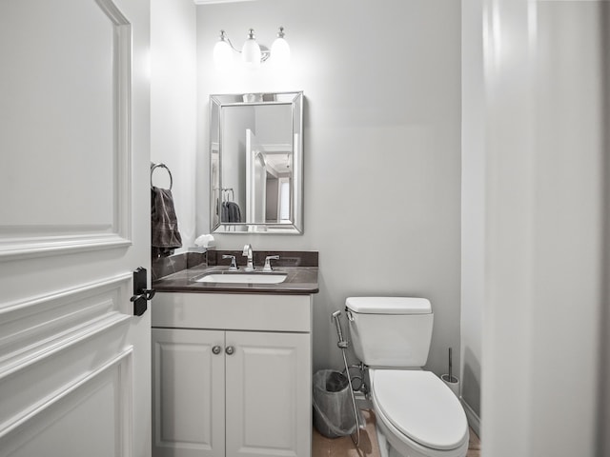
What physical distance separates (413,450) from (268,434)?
578mm

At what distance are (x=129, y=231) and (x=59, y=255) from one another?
8.7 inches

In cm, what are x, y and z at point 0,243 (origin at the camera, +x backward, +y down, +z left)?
(-48, 2, 50)

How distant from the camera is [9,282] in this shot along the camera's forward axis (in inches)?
19.3

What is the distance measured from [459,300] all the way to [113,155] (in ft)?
5.86

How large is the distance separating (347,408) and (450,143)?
1.57 m

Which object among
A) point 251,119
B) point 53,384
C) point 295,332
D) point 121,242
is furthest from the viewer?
point 251,119

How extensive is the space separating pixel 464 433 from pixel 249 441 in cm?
83

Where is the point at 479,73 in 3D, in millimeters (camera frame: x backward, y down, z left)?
(-1499, -808, -913)

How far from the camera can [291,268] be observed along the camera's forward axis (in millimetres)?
1732

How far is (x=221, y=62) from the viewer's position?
1673 mm

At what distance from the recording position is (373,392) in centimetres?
121

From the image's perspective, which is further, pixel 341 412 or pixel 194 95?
pixel 194 95

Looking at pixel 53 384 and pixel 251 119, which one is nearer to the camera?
pixel 53 384

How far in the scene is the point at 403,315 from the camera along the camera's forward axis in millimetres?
1444

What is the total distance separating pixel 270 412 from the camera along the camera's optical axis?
3.93 ft

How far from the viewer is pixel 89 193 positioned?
0.67 metres

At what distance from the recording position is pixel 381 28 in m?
1.68

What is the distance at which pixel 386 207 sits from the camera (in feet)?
5.59

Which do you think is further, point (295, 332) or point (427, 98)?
point (427, 98)

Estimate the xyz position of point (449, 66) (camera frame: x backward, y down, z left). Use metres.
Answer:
(-1.66, -0.94, -0.83)

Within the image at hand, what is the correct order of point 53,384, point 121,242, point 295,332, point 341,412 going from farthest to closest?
point 341,412, point 295,332, point 121,242, point 53,384

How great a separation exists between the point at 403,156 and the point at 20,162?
1628 mm
